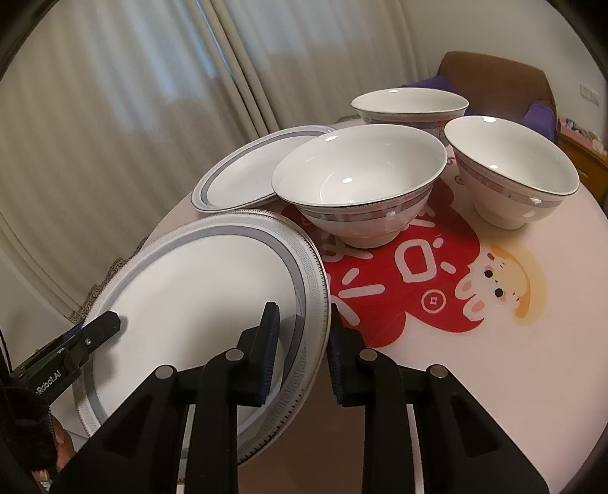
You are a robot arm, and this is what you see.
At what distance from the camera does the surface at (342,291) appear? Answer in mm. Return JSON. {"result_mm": 135}
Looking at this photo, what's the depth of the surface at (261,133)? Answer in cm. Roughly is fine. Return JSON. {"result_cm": 80}
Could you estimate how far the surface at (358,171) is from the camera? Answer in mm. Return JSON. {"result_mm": 154}
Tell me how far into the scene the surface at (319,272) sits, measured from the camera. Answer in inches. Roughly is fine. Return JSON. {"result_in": 4}
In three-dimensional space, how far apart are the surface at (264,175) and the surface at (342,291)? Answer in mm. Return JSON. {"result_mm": 182}
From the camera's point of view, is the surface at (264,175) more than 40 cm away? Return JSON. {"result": false}
